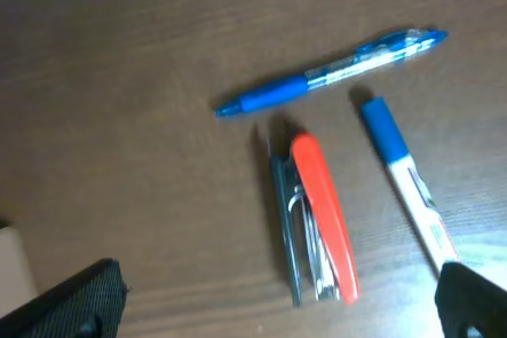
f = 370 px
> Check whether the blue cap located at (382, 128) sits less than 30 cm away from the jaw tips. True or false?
True.
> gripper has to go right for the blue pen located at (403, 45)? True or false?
True.
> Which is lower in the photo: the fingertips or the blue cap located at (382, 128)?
The fingertips.
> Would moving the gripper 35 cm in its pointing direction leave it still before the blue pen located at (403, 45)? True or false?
False.
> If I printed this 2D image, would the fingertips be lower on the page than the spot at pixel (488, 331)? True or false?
False.
